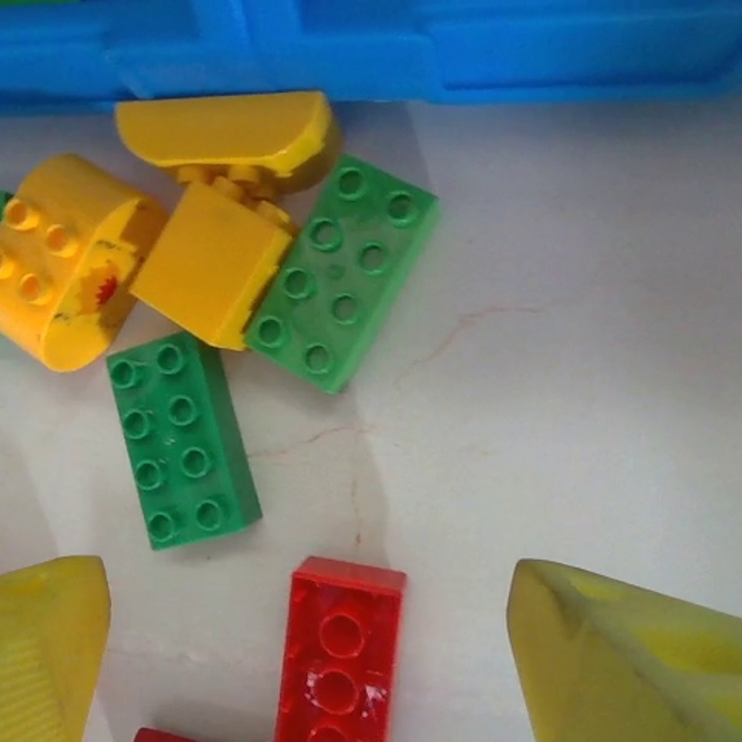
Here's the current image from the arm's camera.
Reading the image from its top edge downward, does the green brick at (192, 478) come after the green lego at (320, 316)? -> Yes.
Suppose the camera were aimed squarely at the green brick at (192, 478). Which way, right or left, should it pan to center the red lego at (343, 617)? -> Right.
